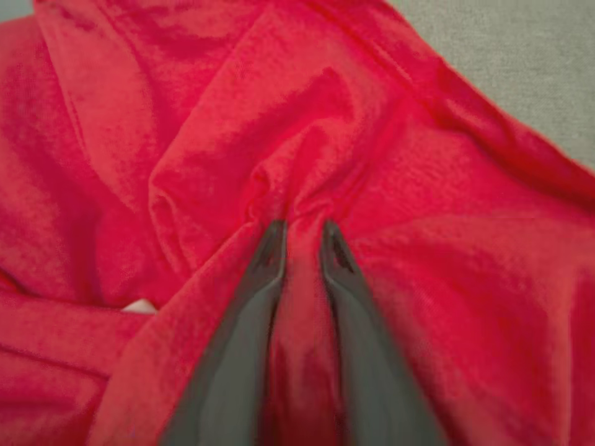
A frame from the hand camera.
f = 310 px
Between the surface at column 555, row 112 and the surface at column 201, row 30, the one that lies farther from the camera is the surface at column 201, row 30.
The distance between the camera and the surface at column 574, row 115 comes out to 118 millimetres.
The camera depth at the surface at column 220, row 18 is 145 millimetres.
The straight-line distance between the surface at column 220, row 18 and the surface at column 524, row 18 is 145 millimetres.
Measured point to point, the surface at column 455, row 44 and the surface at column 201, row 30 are 121 millimetres apart.
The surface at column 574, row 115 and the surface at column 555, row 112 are 8 millimetres apart.
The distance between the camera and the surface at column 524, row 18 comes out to 136 millimetres.
